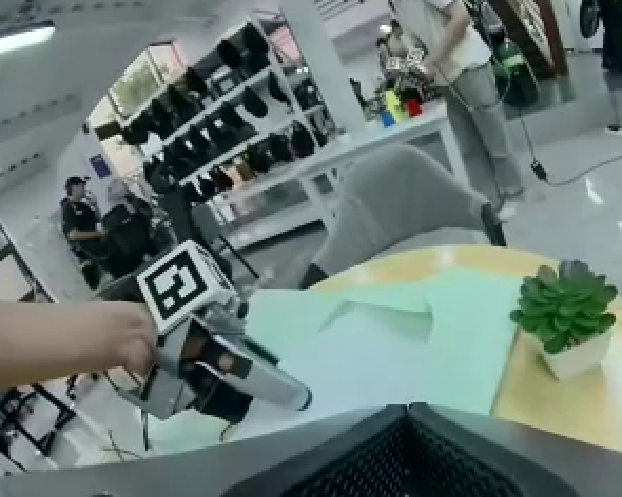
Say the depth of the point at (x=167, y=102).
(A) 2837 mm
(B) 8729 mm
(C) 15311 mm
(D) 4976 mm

(A)

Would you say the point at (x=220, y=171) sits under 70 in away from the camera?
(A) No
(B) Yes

(A)

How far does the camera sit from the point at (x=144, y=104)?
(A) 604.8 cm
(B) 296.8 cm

(B)

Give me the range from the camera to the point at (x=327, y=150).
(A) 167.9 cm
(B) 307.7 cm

(A)

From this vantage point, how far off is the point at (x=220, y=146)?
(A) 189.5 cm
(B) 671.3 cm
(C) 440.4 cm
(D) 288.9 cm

(D)

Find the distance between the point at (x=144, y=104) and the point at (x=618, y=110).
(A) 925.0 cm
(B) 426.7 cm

(B)

